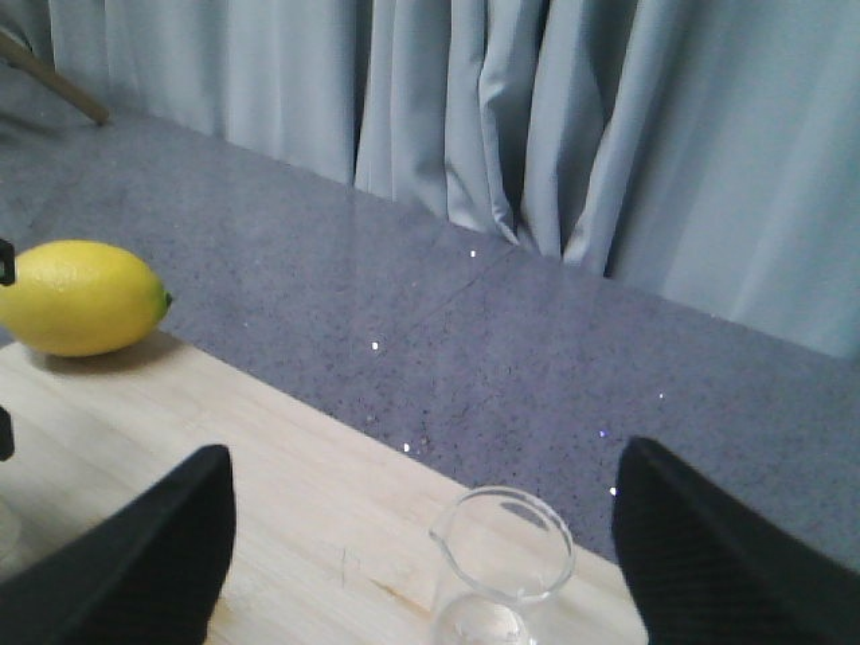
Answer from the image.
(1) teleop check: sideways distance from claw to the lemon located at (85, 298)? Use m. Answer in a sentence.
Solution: The left/right gap between the gripper fingers and the lemon located at (85, 298) measures 0.184m to the left.
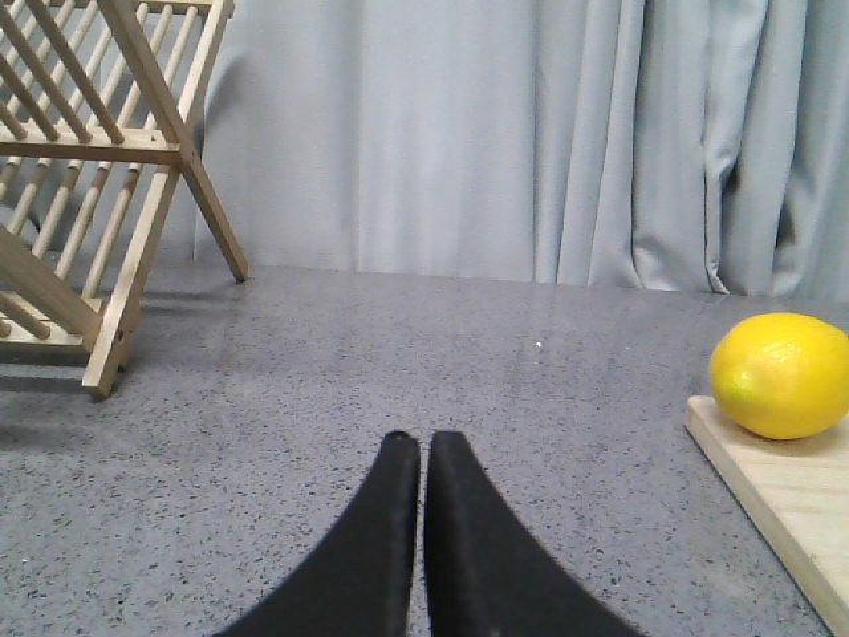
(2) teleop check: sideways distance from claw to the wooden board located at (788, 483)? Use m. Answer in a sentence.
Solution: The left/right gap between the gripper fingers and the wooden board located at (788, 483) measures 0.173m to the right.
